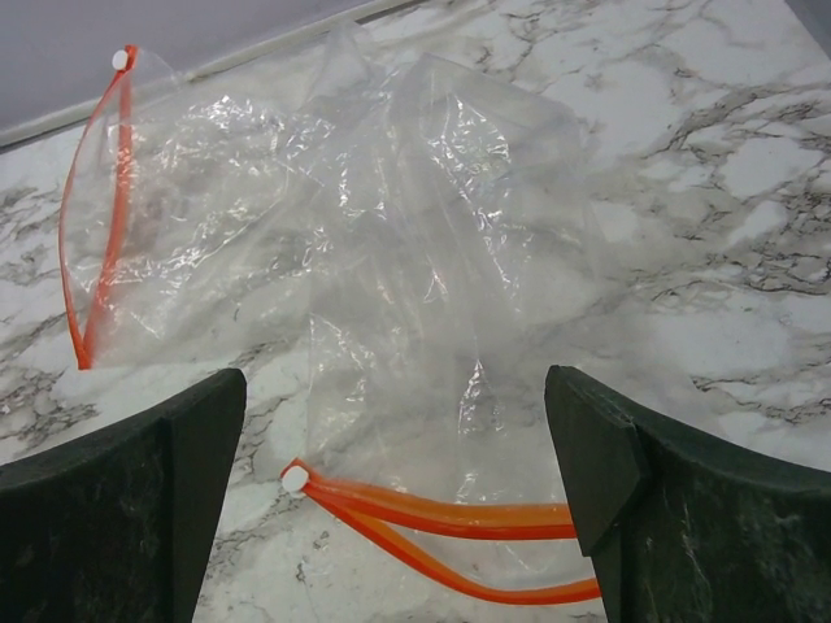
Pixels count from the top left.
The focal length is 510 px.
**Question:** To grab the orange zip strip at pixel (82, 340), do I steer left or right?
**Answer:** left

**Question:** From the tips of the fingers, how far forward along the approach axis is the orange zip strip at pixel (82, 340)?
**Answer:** 6.3 in

